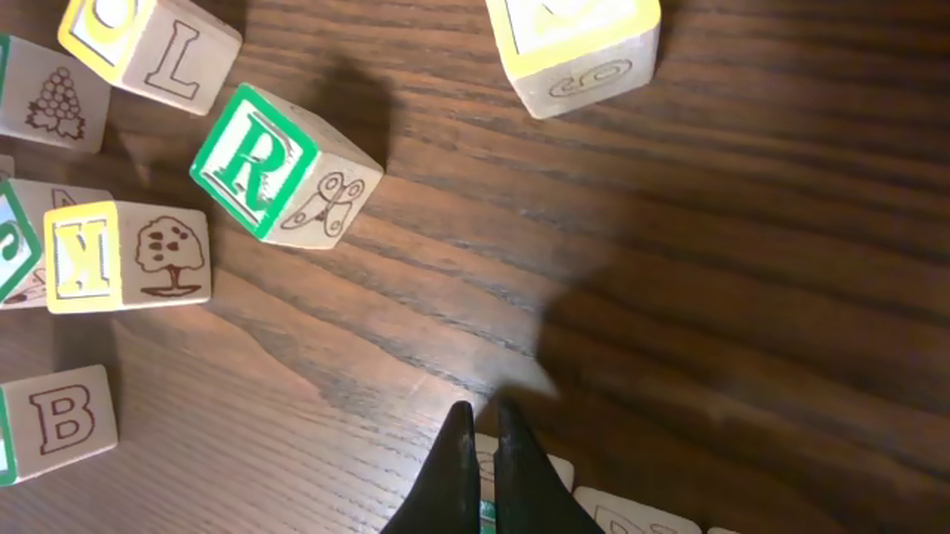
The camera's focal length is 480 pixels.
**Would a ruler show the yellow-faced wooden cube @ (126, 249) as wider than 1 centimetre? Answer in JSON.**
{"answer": true}

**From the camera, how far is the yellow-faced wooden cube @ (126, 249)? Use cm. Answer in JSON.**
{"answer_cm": 13.1}

